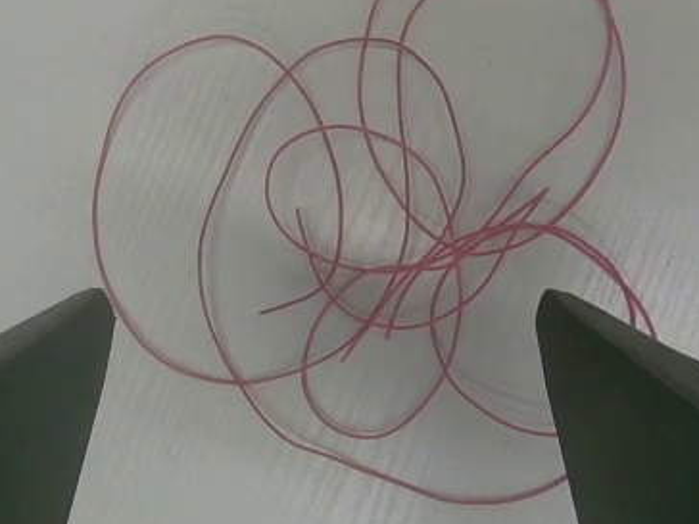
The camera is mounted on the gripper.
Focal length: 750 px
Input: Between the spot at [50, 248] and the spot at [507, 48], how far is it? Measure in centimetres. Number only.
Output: 17.3
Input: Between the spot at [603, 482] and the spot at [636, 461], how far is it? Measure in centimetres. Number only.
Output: 1.4
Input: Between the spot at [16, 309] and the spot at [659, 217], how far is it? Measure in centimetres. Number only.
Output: 22.3
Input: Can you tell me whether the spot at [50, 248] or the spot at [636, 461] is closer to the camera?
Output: spot at [636, 461]
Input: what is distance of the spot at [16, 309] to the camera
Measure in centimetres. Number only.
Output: 26.9
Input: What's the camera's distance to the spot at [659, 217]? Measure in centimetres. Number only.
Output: 23.5
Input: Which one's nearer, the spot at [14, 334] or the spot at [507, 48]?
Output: spot at [14, 334]
